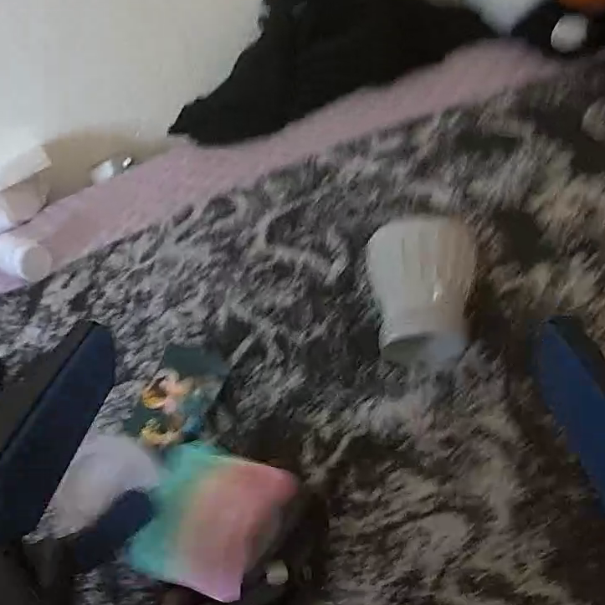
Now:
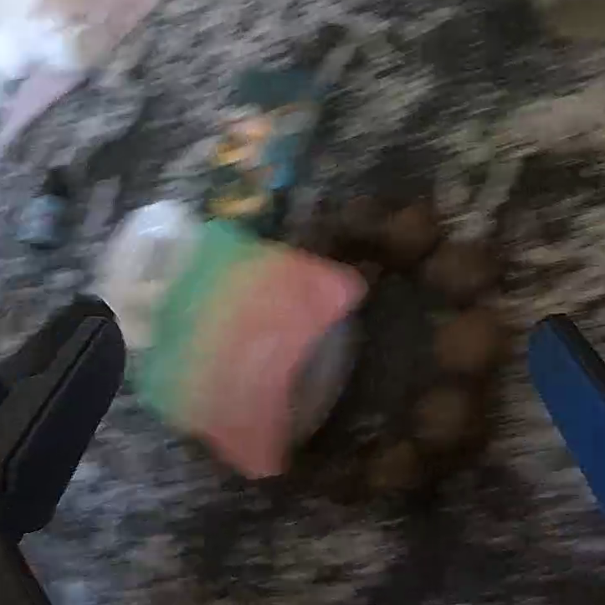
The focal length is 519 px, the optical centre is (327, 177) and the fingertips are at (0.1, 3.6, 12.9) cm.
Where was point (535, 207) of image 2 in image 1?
[359, 466]
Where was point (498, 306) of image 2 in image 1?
[330, 524]
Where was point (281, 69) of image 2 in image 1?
[198, 345]
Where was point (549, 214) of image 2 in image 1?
[367, 471]
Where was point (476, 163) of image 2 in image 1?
[324, 435]
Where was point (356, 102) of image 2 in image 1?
[249, 383]
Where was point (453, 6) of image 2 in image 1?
[326, 325]
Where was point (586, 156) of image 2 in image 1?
[398, 438]
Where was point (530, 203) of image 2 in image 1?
[357, 464]
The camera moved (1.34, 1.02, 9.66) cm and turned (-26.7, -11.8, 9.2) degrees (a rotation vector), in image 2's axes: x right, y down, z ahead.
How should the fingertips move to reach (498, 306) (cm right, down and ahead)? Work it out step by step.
Match in image 1: (330, 524)
Lens distortion: too large to triangulate
Depth: about 14.0 cm
Right of the camera: about 4.9 cm
Down from the camera: about 3.7 cm
From the fingertips = (right, down, depth) - fingertips = (4.9, 3.7, 14.0) - (0.1, 3.6, 12.9) = (4.8, 0.1, 1.1) cm
Between the fingers? maybe
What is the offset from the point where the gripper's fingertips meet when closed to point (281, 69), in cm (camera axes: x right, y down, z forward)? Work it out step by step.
Match in image 1: (198, 345)
Lens distortion: too large to triangulate
Depth: about 24.6 cm
Right of the camera = (x - centre x) * depth / focal length = (281 - 327) * 24.6 / 519 = -2.2 cm
Down from the camera = (y - centre y) * depth / focal length = (69 - 177) * 24.6 / 519 = -5.1 cm
From the fingertips = (right, down, depth) - fingertips = (-2.2, -5.1, 24.6) - (0.1, 3.6, 12.9) = (-2.3, -8.7, 11.7) cm
Between the fingers? no
